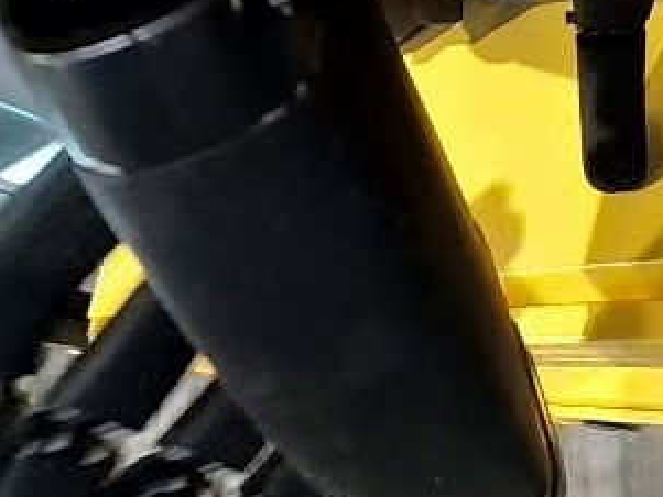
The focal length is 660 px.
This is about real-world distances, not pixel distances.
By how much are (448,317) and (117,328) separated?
0.069 meters

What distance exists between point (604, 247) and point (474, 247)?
0.108 metres

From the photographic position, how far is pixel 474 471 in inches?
2.92

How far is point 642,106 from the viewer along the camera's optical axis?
13.7cm

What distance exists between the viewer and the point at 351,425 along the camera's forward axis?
0.221ft

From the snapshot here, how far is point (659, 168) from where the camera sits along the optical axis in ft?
0.502

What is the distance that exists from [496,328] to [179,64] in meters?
0.040

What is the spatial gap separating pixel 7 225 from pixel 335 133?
0.067 metres

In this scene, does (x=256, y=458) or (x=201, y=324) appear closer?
(x=201, y=324)

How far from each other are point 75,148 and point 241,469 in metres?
0.083

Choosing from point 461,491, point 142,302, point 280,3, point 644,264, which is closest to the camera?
point 280,3

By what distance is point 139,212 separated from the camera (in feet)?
0.183

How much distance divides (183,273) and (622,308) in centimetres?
12.9

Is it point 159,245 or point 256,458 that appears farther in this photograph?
point 256,458

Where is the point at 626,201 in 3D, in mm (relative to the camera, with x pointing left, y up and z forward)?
(-74, 12, 158)

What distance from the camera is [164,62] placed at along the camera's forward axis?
48 millimetres

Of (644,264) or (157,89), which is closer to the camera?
(157,89)

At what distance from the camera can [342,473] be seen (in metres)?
0.073

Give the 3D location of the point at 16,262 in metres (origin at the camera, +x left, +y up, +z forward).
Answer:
(0.042, -0.001, 0.101)

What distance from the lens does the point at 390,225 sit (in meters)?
0.057

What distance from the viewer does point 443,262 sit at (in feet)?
0.200

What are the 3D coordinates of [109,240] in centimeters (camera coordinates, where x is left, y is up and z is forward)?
(3.1, 0.2, 10.3)

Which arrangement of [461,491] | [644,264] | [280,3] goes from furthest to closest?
[644,264], [461,491], [280,3]
